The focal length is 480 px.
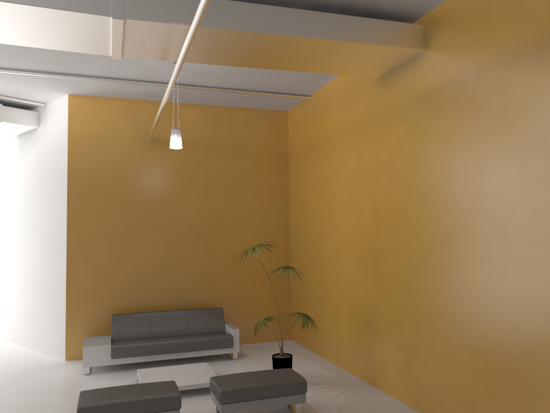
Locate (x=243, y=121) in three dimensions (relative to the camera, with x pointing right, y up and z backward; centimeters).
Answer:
(-62, 164, -919)

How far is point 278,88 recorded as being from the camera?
8.05 m

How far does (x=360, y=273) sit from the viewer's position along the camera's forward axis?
22.1 feet

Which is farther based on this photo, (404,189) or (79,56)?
(79,56)

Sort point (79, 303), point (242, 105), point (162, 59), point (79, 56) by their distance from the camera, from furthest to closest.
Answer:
point (242, 105) > point (79, 303) > point (79, 56) > point (162, 59)

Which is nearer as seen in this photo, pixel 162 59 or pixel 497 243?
pixel 497 243

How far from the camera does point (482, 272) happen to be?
14.9ft

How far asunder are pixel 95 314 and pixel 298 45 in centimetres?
573

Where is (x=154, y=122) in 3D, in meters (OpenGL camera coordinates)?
(-1.84, 1.27, -7.27)

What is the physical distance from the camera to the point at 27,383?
22.1 feet

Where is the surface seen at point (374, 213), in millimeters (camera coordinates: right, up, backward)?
(1331, -97, -6397)

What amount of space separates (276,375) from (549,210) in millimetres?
3370

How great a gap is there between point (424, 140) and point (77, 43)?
152 inches

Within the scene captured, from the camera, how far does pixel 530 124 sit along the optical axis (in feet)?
13.2

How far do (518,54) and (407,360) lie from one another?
3.53m

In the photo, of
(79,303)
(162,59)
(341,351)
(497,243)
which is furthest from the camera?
(79,303)

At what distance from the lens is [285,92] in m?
8.27

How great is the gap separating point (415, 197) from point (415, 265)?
2.60 feet

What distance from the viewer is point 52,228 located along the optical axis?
27.5ft

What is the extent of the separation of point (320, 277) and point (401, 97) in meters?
3.43

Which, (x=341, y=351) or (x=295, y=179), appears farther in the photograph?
(x=295, y=179)

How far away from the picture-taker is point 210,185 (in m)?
8.91

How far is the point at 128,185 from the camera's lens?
8.42 metres
